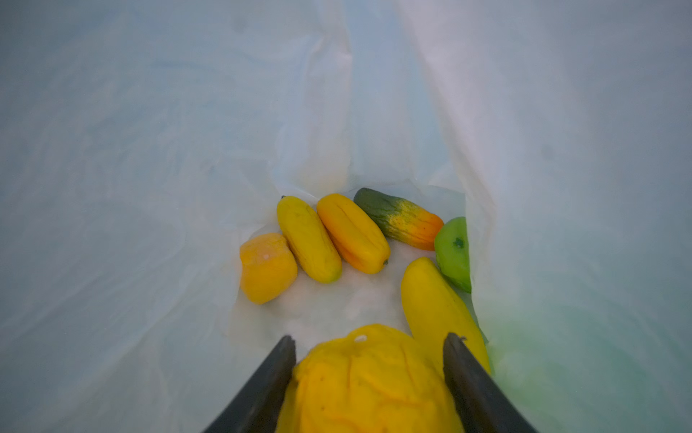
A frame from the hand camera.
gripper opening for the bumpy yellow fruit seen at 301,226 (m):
0.04
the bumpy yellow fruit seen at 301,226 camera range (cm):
28
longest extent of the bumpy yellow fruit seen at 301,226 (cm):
12
